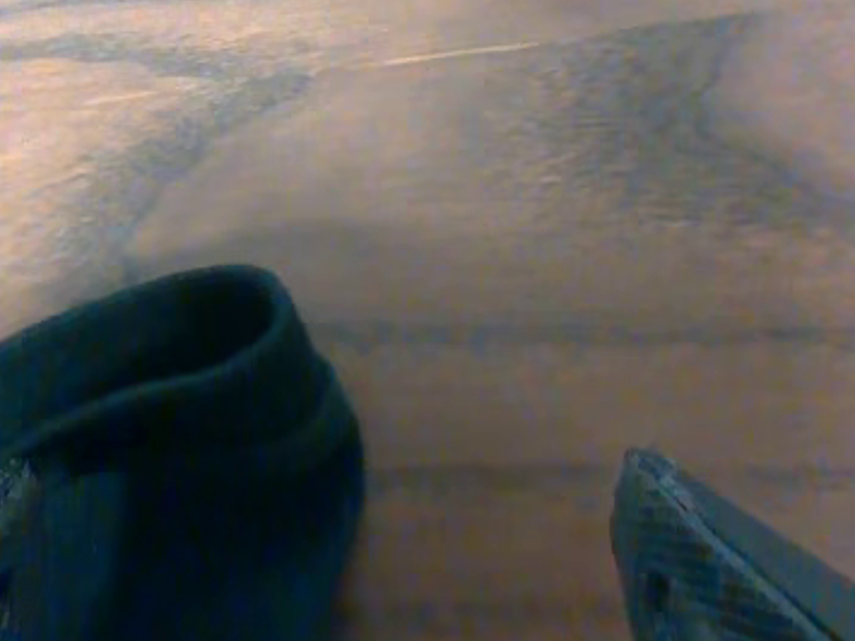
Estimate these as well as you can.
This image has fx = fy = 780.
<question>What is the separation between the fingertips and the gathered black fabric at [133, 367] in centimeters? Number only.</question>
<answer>4.0</answer>
